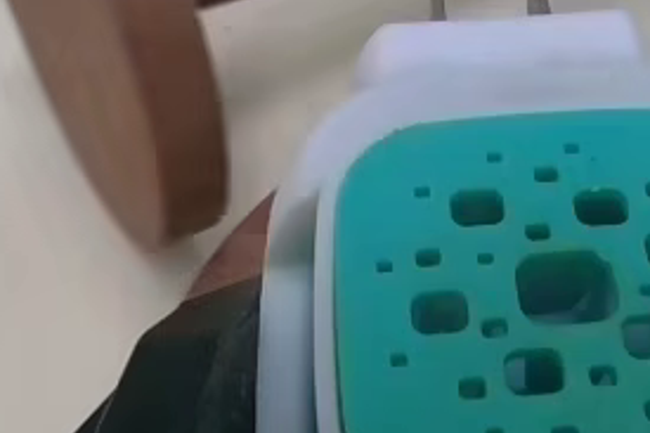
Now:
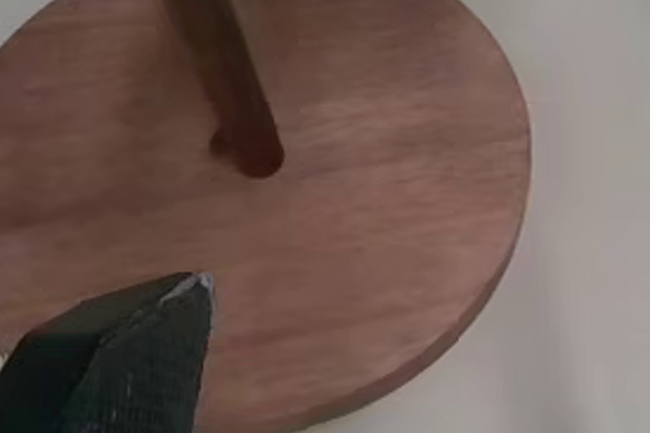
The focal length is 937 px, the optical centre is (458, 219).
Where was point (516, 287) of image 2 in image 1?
out of view
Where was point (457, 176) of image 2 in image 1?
out of view
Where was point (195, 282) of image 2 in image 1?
on the gripper
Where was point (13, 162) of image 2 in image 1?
hidden
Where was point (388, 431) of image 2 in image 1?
out of view
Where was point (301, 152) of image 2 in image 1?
out of view
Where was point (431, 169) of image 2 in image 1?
out of view
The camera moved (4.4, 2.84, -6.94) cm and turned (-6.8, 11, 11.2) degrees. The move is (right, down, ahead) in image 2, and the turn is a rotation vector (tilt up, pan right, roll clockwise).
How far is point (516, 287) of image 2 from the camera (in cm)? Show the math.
In image 1: out of view, so can't triangulate
Depth by eye ≈ 21.6 cm
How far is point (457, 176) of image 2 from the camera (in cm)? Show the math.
In image 1: out of view, so can't triangulate
Depth by eye ≈ 22.0 cm
